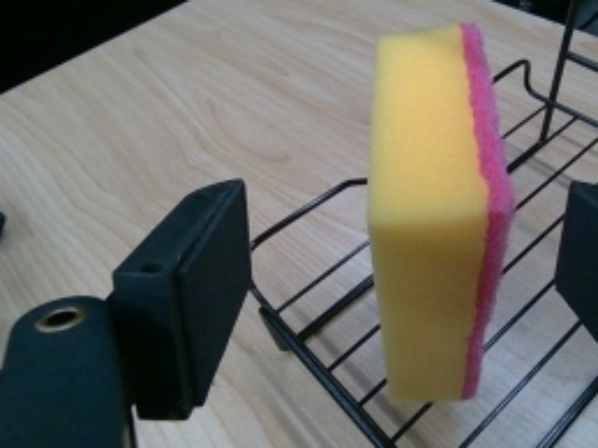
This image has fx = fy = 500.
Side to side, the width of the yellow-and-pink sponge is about 2.8 cm.
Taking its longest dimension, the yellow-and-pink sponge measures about 11.8 cm.
